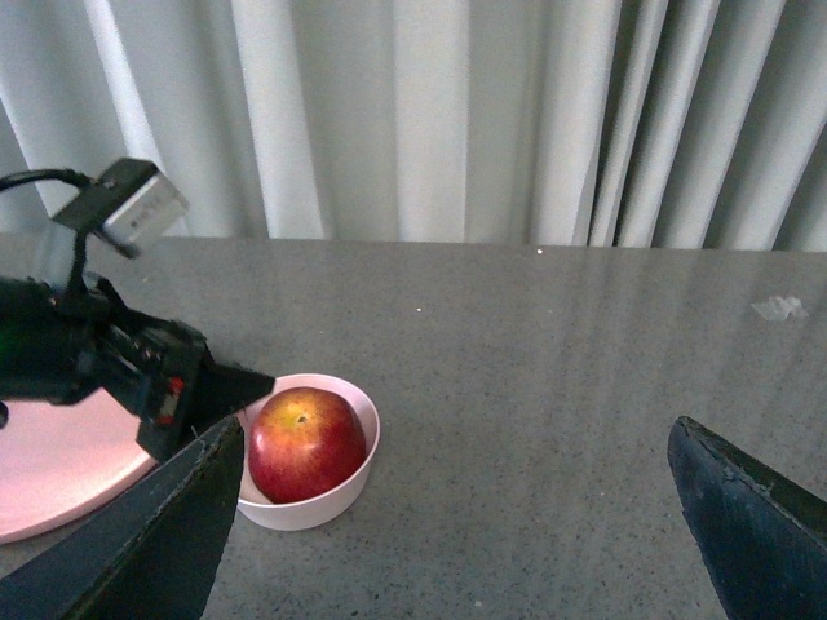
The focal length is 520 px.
How far across, left or right, is the apple from the jaws, in inches?
left by 3.0 inches
From the wrist camera view, how far is the bowl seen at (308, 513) from the fingertips, in inches?
10.7 inches
How far does the arm still need to advance before the fingertips are even with the apple, in inches?
6.7 inches
Could you tell me how far to the left or right the plate seen at (73, 457) is from the fingers, in inches?
left by 11.0 inches
Question for the scene: gripper goes 5 inches ahead in its facing direction — is the plate seen at (73, 457) still beyond it?
yes
